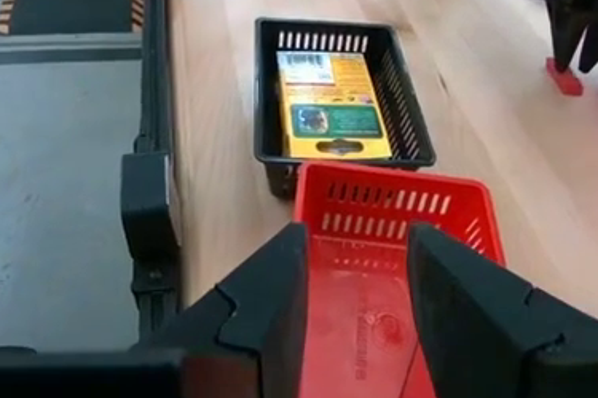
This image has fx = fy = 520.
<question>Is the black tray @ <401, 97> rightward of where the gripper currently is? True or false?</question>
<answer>True.</answer>
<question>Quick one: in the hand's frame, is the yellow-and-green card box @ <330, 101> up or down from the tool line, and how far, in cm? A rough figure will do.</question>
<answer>Down 4 cm.</answer>
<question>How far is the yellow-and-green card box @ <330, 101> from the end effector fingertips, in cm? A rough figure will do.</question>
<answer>Roughly 28 cm.</answer>
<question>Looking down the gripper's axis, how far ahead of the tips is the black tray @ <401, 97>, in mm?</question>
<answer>Roughly 274 mm.</answer>
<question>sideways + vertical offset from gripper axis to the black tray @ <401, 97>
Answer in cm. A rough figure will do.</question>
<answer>Right 5 cm, then down 4 cm.</answer>
